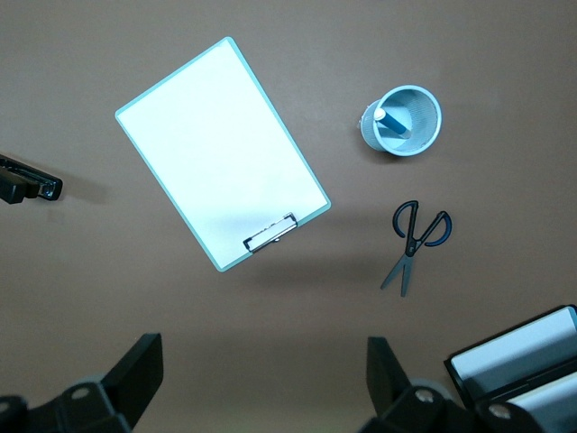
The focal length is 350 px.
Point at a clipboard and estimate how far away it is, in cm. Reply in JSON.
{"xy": [205, 128], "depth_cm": 55.2}
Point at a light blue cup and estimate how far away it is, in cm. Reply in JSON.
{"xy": [411, 104], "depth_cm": 50.8}
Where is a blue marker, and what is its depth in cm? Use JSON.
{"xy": [383, 117], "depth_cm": 43.5}
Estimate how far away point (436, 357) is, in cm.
61.4
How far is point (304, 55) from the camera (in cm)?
53.3
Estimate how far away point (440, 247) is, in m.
0.580
